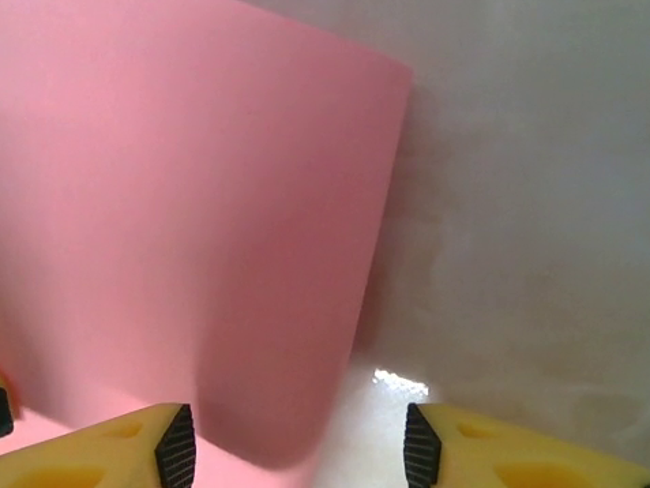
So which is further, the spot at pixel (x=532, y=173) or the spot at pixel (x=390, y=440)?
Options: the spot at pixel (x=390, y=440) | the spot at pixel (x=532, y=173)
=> the spot at pixel (x=390, y=440)
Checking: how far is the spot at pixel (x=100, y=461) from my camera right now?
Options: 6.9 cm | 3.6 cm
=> 6.9 cm
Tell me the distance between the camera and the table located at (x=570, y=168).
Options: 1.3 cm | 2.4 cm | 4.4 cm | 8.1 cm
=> 8.1 cm
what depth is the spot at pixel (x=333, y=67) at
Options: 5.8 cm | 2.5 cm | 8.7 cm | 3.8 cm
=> 8.7 cm
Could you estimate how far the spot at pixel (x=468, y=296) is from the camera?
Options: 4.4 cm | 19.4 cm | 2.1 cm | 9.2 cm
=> 9.2 cm
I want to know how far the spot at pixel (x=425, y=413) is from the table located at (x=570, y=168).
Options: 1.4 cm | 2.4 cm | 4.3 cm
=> 4.3 cm
